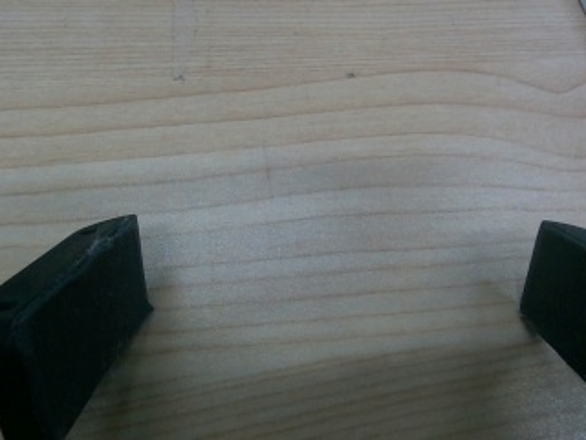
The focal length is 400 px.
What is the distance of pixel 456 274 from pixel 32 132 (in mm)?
129

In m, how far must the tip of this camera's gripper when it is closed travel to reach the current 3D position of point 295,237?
0.013

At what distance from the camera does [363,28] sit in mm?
139

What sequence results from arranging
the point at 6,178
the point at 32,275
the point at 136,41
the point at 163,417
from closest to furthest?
the point at 32,275
the point at 163,417
the point at 6,178
the point at 136,41

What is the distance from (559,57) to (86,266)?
15.5 centimetres

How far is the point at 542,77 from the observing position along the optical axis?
130mm

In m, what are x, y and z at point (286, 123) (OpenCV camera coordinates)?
(-0.002, -0.029, 0.122)

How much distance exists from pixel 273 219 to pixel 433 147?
0.052 metres

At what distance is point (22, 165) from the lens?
0.116 metres

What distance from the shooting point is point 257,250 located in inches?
4.12

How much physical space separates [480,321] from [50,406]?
9.1 cm

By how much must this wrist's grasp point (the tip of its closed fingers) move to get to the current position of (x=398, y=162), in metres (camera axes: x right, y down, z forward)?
(0.020, -0.024, 0.002)

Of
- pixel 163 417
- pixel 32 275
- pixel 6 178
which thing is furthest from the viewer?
pixel 6 178

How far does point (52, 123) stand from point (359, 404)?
118 mm

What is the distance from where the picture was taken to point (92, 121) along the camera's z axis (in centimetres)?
12.2

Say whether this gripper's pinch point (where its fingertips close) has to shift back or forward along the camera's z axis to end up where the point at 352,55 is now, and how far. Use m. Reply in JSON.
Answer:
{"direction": "forward", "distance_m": 0.020}

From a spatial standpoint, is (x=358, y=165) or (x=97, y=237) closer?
(x=97, y=237)

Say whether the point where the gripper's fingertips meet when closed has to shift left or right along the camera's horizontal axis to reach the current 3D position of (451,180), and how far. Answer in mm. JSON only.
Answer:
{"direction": "right", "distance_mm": 35}

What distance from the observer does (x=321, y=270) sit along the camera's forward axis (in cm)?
10.2

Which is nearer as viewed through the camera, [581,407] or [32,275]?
[32,275]

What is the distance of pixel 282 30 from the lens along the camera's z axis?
0.138 m

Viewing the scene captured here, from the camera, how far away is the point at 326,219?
108 mm

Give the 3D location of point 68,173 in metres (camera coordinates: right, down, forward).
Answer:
(-0.065, -0.013, 0.115)

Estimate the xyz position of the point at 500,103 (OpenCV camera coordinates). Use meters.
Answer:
(0.066, -0.037, 0.125)

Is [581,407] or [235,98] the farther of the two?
[235,98]

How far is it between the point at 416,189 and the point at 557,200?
0.130 ft

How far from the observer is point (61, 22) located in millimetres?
140
